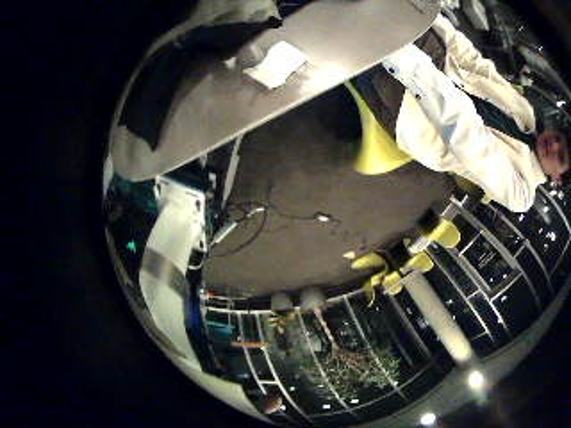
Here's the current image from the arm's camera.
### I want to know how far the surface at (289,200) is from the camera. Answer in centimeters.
Seen from the camera, the surface at (289,200) lies at a depth of 106.8 cm.

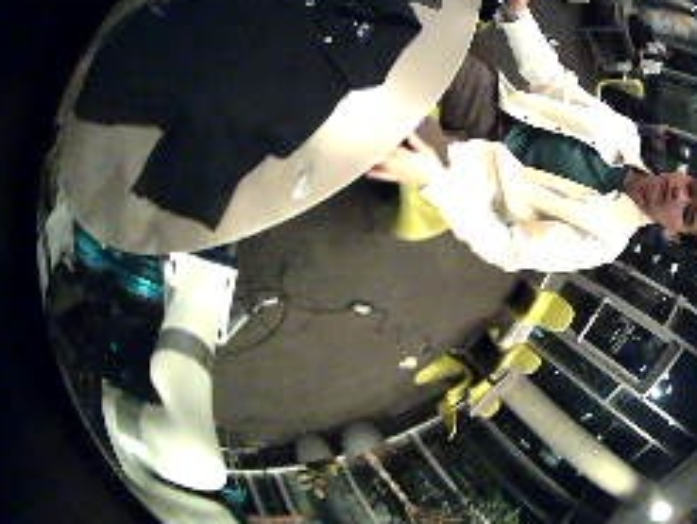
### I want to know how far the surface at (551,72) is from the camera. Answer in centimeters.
Seen from the camera, the surface at (551,72) lies at a depth of 23.6 cm.

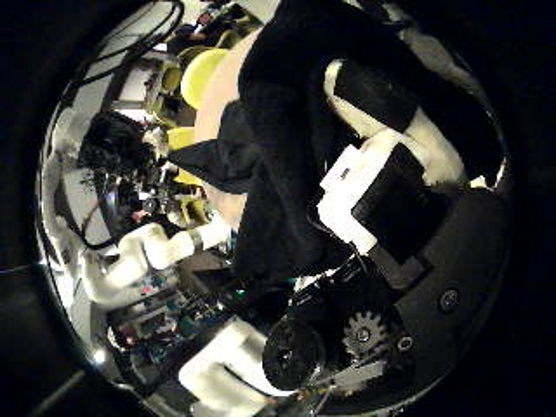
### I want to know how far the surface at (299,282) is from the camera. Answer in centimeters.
Seen from the camera, the surface at (299,282) lies at a depth of 38.5 cm.

